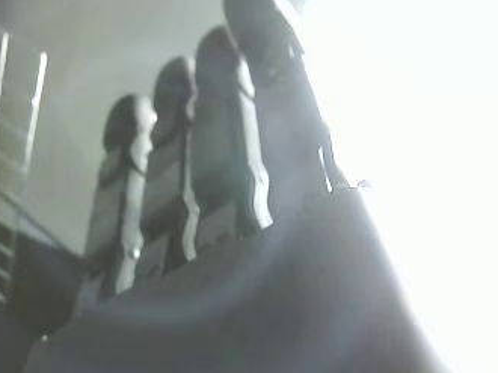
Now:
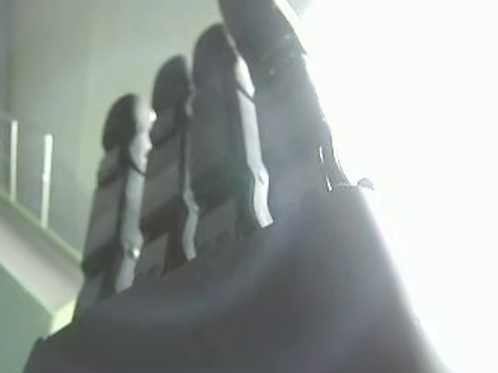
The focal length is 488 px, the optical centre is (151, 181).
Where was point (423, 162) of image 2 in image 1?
[416, 135]
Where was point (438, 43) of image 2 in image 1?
[454, 11]
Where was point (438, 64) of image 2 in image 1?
[450, 34]
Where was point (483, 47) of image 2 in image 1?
out of view
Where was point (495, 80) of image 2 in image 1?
out of view
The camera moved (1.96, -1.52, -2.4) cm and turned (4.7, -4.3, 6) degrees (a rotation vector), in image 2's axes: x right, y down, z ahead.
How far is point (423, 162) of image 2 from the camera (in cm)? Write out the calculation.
Match in image 1: (416, 135)
Lens distortion: small
With the camera's turn undone = (416, 135) rotated by (-4.7, 4.3, -6) degrees = (459, 144)
Parallax in x = 459 - 423 = 36 px
Pixels from centre = 459 - 151 = 308 px
Depth = (focal length * move right - pixels from centre * move ahead) / parallax = (488 * 1.96 - 308 * (-2.4)) / 36 = (956.48 - (-739.2)) / 36 = 1695.68 / 36 = 47.1 cm
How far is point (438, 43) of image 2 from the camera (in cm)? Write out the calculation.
Match in image 1: (454, 11)
Lens distortion: small
With the camera's turn undone = (454, 11) rotated by (-4.7, 4.3, -6) degrees = (479, 15)
Parallax in x = 479 - 438 = 41 px
Pixels from centre = 479 - 151 = 328 px
Depth = (focal length * move right - pixels from centre * move ahead) / parallax = (488 * 1.96 - 328 * (-2.4)) / 41 = (956.48 - (-787.2)) / 41 = 1743.68 / 41 = 42.5 cm
